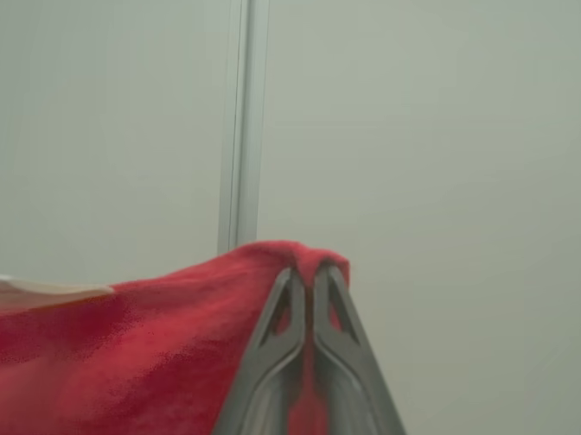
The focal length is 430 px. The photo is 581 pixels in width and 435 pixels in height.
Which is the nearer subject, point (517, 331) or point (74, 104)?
point (517, 331)

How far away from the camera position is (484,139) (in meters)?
0.616

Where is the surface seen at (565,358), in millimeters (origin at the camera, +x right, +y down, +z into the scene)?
(371, 191, 553)

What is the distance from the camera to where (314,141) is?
669 mm

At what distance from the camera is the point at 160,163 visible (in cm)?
72.0

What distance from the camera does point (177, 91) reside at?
0.730 metres

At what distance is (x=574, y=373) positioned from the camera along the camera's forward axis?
1.799ft

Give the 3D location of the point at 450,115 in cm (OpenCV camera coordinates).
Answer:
(23.4, -15.1, 63.1)

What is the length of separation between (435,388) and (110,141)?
2.138 ft

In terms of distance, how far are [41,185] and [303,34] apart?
516 millimetres

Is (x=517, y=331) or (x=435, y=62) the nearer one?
(x=517, y=331)

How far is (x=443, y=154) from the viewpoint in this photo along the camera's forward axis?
62.5 cm

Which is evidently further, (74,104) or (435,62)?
(74,104)

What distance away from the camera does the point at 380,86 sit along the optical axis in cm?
65.8

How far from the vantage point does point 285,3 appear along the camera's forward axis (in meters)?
0.709

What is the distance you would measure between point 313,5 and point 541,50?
351mm

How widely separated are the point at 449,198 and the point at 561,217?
0.503ft
